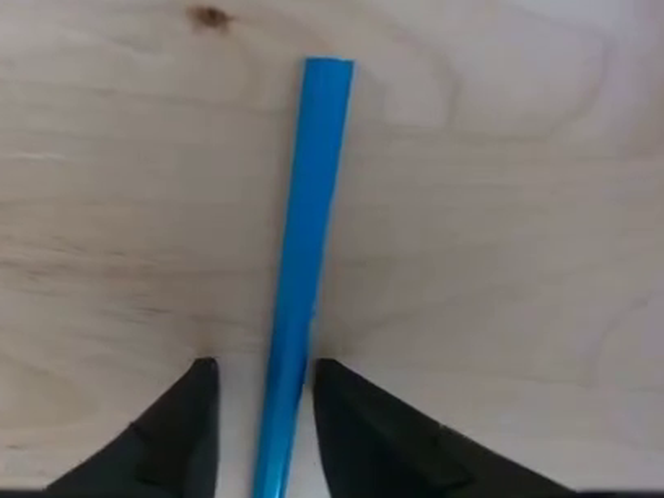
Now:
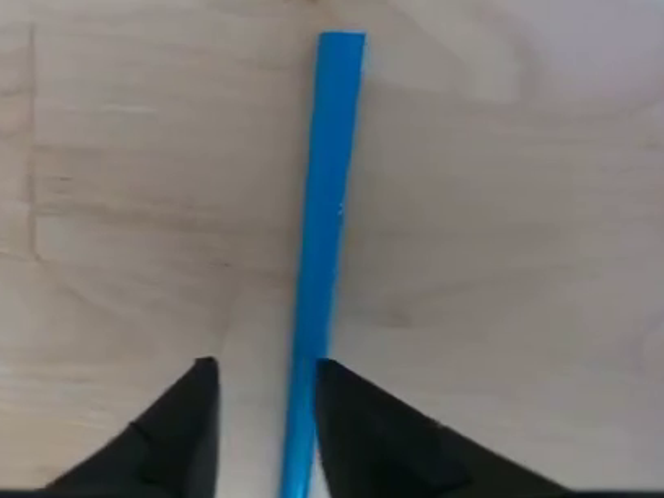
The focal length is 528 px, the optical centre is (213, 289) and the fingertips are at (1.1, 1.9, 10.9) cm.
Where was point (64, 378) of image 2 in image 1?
[2, 446]
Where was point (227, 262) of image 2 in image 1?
[171, 310]
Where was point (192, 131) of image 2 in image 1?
[118, 175]
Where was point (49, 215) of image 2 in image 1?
out of view
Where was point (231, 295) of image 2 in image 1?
[180, 344]
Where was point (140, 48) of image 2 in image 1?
[48, 89]
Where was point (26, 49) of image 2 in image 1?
out of view
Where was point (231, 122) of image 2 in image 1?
[161, 164]
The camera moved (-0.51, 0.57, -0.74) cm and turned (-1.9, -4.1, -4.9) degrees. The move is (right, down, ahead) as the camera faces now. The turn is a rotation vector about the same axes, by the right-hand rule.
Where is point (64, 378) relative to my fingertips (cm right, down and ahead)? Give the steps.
In image 1: (2, 446)
Lens distortion: small
Without the rotation = (2, 446) rotated by (1.9, 4.1, 4.9) degrees = (35, 407)
Shift in x = 35 − 64 = -29 px
Pixels from centre = 35 − 213 = -178 px
Depth = (focal length × move right − pixels from centre × move ahead) ÷ shift = (528 × (-0.51) − (-178) × (-0.74)) ÷ (-29) = (-269.28 − 131.72) ÷ (-29) = -401 ÷ (-29) = 13.8 cm
Right of the camera = (x − centre x) × depth ÷ focal length = (64 − 213) × 13.8 ÷ 528 = -3.9 cm
Down from the camera = (y − centre y) × depth ÷ focal length = (378 − 289) × 13.8 ÷ 528 = 2.3 cm
From the fingertips = (right, down, depth) − fingertips = (-3.9, 2.3, 13.8) − (1.1, 1.9, 10.9) = (-5.0, 0.4, 2.9) cm
Would the fingertips close on that exact spot? no
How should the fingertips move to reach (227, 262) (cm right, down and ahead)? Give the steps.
In image 1: (171, 310)
Lens distortion: small
Without the rotation = (171, 310) rotated by (1.9, 4.1, 4.9) degrees = (208, 290)
Shift in y = 290 − 262 = 28 px
Pixels from centre = 290 − 289 = 1 px
Depth = (focal length × move down − pixels from centre × move ahead) ÷ shift = (528 × 0.57 − 1 × (-0.74)) ÷ 28 = (300.96 − (-0.74)) ÷ 28 = 301.7 ÷ 28 = 10.8 cm
Right of the camera = (x − centre x) × depth ÷ focal length = (227 − 213) × 10.8 ÷ 528 = 0.3 cm
Down from the camera = (y − centre y) × depth ÷ focal length = (262 − 289) × 10.8 ÷ 528 = -0.6 cm
From the fingertips = (right, down, depth) − fingertips = (0.3, -0.6, 10.8) − (1.1, 1.9, 10.9) = (-0.8, -2.5, -0.1) cm
Would the fingertips close on that exact spot? no
